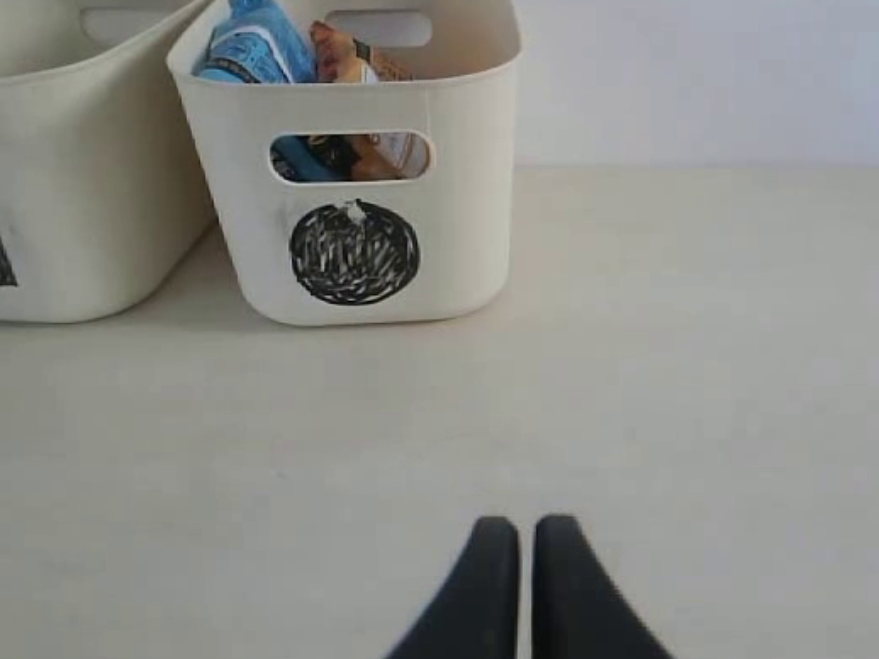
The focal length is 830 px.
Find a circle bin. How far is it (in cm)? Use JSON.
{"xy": [436, 228], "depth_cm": 44.5}
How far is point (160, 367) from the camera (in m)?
0.449
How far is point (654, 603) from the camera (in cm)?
32.6
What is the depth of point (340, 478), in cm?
38.1
